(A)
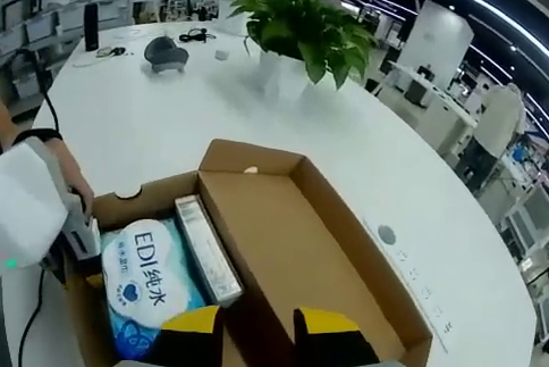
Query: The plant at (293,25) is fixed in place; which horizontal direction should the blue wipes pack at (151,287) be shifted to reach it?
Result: right
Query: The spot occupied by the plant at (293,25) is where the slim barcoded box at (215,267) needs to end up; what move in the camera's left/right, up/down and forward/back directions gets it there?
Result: right: 0.123 meters, up: 0.443 meters and forward: 0.210 meters
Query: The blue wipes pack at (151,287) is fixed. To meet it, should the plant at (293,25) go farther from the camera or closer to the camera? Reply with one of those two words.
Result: closer
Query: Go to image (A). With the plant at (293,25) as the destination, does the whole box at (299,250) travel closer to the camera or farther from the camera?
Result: farther
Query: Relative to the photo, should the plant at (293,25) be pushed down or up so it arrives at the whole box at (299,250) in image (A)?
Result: down
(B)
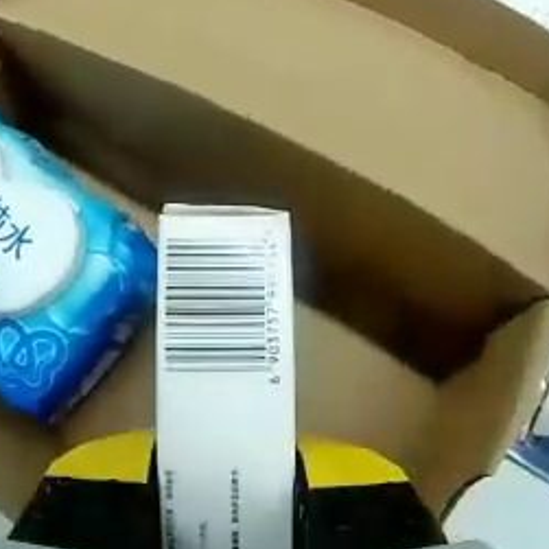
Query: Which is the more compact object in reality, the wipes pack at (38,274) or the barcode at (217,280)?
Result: the barcode
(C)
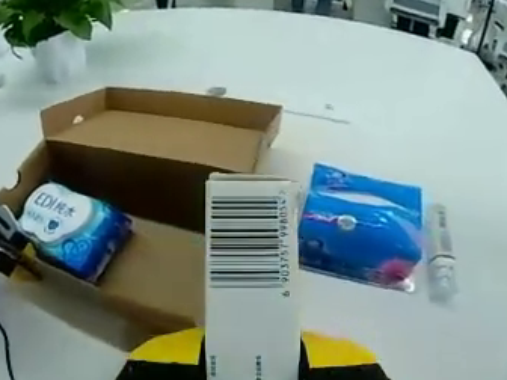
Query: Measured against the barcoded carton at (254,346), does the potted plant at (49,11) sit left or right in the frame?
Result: left
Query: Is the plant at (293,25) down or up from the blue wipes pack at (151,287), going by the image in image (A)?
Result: up
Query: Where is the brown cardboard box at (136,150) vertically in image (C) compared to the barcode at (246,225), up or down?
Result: up
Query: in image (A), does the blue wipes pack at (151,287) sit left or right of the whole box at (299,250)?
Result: left
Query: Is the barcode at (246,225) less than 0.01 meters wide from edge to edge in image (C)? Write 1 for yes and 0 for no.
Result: 0
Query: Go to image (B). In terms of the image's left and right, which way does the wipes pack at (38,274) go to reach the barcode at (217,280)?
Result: right
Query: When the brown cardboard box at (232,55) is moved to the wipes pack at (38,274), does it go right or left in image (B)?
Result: left
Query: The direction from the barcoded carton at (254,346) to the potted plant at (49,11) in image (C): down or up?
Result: up
